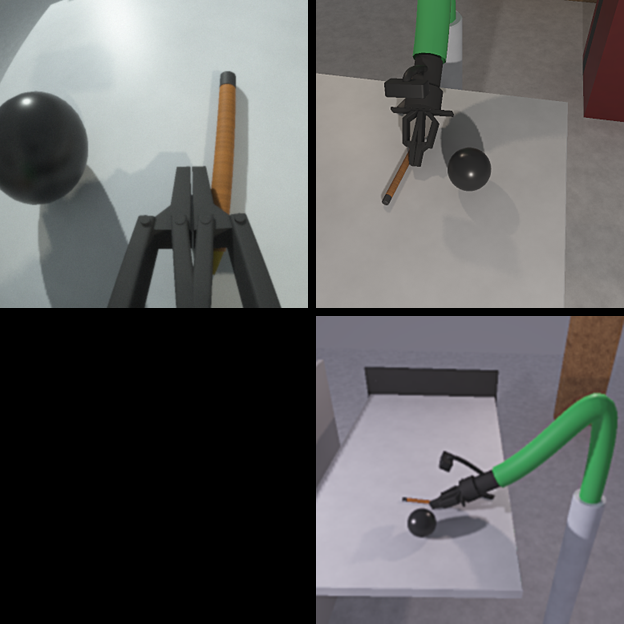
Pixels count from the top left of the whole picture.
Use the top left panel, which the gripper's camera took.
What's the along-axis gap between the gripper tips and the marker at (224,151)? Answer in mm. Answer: about 12 millimeters
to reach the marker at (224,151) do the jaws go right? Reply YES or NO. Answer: YES
